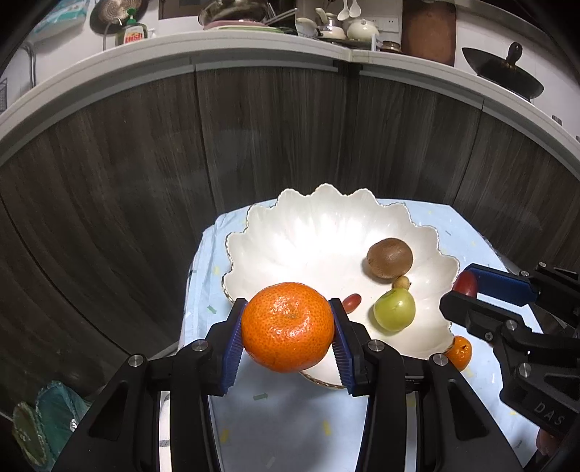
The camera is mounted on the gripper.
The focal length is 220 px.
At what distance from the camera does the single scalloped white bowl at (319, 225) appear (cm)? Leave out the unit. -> 33.2
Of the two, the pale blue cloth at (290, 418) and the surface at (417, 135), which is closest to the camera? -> pale blue cloth at (290, 418)
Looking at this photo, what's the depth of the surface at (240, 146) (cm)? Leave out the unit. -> 41.8
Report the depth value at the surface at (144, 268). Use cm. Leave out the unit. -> 39.8
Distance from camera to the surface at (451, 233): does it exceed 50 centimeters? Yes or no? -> no
